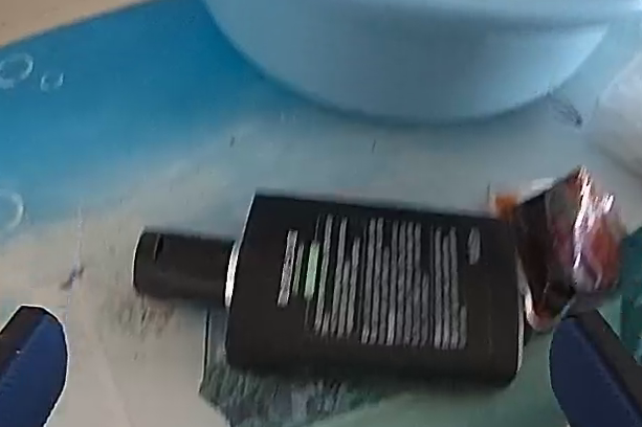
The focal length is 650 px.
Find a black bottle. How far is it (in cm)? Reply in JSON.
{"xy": [328, 287], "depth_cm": 18.5}
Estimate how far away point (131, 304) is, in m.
0.203
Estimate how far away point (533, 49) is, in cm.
20.4
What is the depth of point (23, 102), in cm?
26.2
